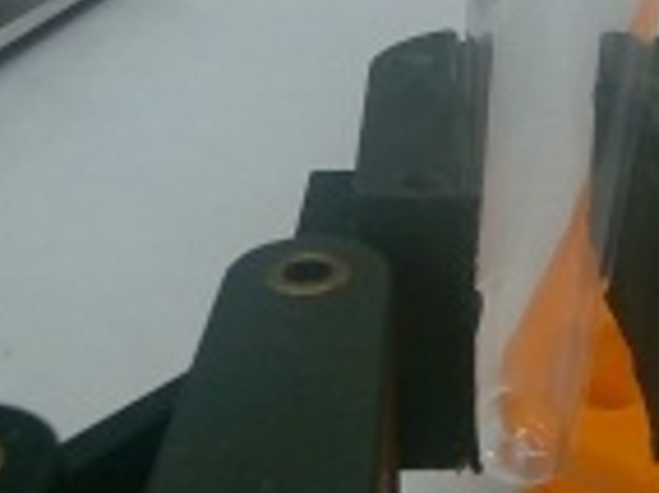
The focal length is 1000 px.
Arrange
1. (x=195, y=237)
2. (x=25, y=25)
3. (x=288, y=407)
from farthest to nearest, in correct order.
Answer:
1. (x=25, y=25)
2. (x=195, y=237)
3. (x=288, y=407)

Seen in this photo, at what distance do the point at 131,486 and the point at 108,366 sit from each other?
0.641 ft

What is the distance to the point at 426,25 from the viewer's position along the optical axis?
328mm

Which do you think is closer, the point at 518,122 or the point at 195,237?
the point at 518,122

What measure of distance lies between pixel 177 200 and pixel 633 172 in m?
0.222

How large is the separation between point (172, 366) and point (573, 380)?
0.174 meters

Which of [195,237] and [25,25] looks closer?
[195,237]

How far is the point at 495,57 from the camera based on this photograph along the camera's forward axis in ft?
0.264

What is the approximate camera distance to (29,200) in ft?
1.019

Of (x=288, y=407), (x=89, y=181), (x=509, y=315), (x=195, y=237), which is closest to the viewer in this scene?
(x=288, y=407)

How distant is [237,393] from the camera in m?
0.065

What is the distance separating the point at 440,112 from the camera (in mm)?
90

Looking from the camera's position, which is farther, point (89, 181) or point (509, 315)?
point (89, 181)

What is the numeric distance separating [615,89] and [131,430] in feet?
0.150

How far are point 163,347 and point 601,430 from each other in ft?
0.417

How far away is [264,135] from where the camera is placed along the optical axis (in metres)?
0.308

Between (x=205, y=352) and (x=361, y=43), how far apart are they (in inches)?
10.66

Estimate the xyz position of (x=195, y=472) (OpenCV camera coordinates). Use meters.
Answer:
(-0.007, 0.012, 0.059)

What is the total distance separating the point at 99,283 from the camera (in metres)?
0.283

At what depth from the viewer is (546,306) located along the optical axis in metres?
0.092

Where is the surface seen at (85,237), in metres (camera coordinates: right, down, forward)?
(-0.068, -0.003, 0.295)

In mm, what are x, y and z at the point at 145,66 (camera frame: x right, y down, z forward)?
(-61, -61, 342)

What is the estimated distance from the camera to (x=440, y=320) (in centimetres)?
8.2
